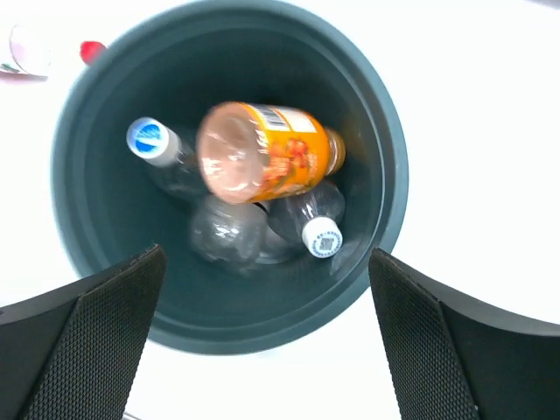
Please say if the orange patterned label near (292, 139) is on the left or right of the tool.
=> right
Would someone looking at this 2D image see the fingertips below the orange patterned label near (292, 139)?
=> yes
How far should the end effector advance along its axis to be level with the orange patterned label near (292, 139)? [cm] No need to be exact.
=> 11cm
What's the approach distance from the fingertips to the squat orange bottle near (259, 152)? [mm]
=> 88mm
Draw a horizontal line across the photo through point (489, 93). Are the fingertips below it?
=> yes
